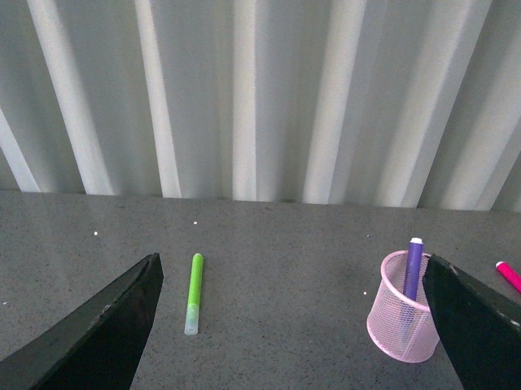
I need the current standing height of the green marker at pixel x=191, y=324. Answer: Its top is 0.015 m up.
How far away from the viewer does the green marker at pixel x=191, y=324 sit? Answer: Its depth is about 0.399 m.
